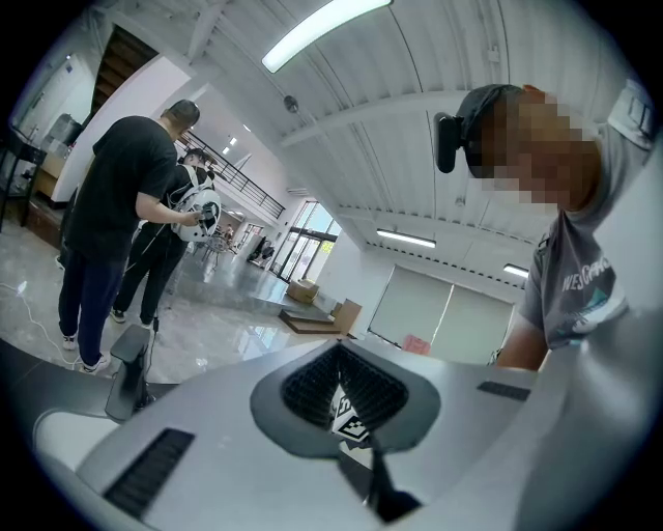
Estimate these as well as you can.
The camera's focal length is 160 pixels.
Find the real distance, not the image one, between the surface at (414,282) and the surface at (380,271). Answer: 104 cm
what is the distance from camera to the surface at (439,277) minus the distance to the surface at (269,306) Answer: 72 cm
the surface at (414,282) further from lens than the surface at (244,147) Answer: Nope
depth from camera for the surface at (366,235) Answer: 460 cm
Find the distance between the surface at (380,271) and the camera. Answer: 457 cm
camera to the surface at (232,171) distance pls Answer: 595 cm
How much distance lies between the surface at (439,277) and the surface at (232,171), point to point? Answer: 917 cm
